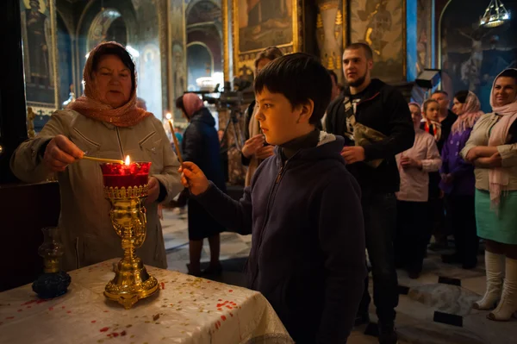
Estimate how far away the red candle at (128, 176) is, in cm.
94.7
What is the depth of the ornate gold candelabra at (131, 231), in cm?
96.1
